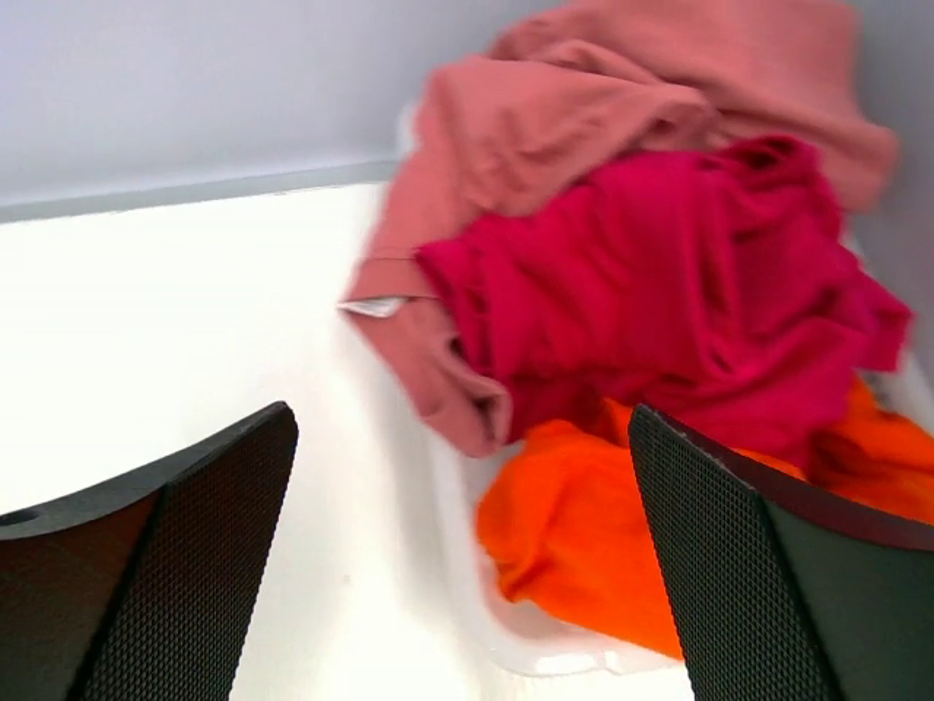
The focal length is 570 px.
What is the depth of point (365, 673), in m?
0.318
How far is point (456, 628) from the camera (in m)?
0.329
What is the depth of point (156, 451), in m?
0.369
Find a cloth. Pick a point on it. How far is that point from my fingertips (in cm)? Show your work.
Where the fingertips would meet: pixel (458, 419), depth: about 14.9 cm
Cloth: pixel (689, 284), depth: about 24.3 cm
Forward = object depth - fingertip depth = 24.3 - 14.9 = 9.4 cm
Right of the fingertips: about 9.7 cm
Down from the fingertips: about -4.6 cm
Distance = sqrt(forward^2 + right^2 + down^2) = sqrt(9.4^2 + 9.7^2 + (-4.6)^2) = 14.3 cm
